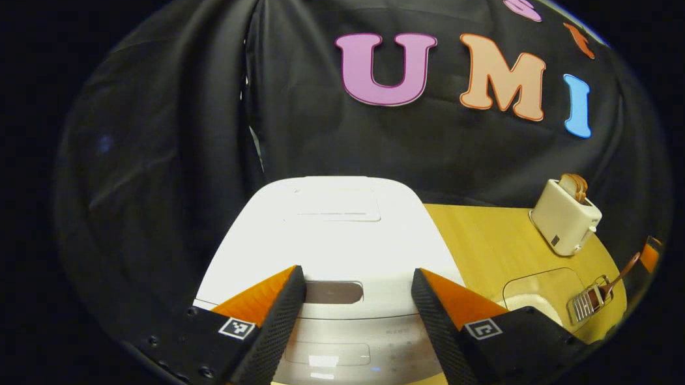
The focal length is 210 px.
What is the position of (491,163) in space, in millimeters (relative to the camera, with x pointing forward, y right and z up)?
(589, 521, 121)

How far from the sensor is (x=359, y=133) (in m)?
0.647

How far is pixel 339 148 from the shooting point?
2.244 feet

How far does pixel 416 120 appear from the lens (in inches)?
23.19

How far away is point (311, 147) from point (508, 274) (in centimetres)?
70.9

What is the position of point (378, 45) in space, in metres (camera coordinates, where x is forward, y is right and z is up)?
(0.493, 0.100, 0.525)

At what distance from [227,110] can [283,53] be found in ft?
0.947

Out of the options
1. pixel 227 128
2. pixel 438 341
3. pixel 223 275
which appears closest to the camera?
pixel 438 341

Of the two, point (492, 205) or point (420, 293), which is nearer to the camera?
point (420, 293)

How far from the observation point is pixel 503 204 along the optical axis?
25.34 inches

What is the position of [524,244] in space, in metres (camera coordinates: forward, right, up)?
(0.367, 0.465, -0.151)

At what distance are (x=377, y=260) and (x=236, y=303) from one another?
0.424 feet

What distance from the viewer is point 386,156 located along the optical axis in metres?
0.667

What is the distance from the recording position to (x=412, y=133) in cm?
61.2

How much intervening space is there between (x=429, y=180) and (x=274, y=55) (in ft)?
2.421

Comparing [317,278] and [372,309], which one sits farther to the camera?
[317,278]

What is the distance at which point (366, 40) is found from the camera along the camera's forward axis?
0.488 meters

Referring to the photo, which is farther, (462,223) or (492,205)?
(492,205)

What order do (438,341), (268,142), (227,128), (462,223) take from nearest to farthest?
(438,341) → (462,223) → (227,128) → (268,142)

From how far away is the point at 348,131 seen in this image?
65.0 cm

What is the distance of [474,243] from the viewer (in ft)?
1.313

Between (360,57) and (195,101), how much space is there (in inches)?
20.45

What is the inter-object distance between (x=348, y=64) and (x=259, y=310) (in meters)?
0.697
